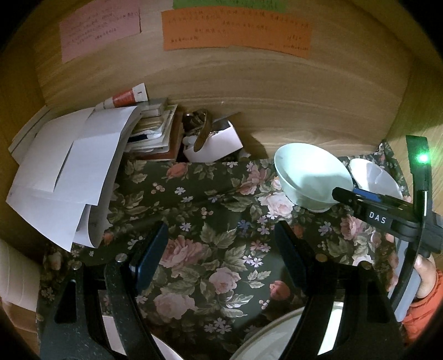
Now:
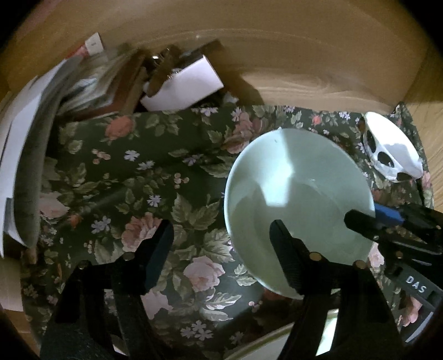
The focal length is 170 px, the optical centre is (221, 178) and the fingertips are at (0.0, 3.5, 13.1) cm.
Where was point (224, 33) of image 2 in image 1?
[241, 101]
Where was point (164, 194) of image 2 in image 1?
[194, 222]
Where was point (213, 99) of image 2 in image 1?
[233, 154]
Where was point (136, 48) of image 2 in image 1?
[175, 105]
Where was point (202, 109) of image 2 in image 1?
[228, 162]
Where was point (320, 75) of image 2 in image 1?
[311, 130]
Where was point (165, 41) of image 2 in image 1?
[198, 103]
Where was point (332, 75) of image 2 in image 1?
[321, 129]
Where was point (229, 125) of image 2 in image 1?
[244, 174]
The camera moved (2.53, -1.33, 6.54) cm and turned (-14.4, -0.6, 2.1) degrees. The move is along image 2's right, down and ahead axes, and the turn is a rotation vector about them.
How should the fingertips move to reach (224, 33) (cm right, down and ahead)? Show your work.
Same point in image 1: (241, 101)
Lens distortion: too large to triangulate
Depth ≈ 13.9 cm
Right of the camera ≈ 0.3 cm
Down from the camera ≈ -16.3 cm
Offset = (right, down, depth) − fingertips = (0.3, -16.3, 13.9) − (0.0, 3.5, 13.1) = (0.3, -19.8, 0.8) cm
Between the fingers? no
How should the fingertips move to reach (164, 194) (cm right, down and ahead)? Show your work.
Same point in image 1: (194, 222)
Lens distortion: small
Corrected for the turn = (194, 222) rotated by (14.4, 0.6, -2.1) degrees = (197, 179)
Disparity in x = 197 − 164 = 33 px
Pixels from centre = 197 − 221 = -24 px
Depth = (focal length × move right − pixels from centre × move ahead) ÷ disparity = (170 × 2.53 − (-24) × 6.54) ÷ 33 = (430.1 − (-156.96)) ÷ 33 = 587.06 ÷ 33 = 17.8 cm
Right of the camera ≈ -6.2 cm
Down from the camera ≈ 1.7 cm
Offset = (right, down, depth) − fingertips = (-6.2, 1.7, 17.8) − (0.0, 3.5, 13.1) = (-6.2, -1.8, 4.7) cm
Between the fingers? no
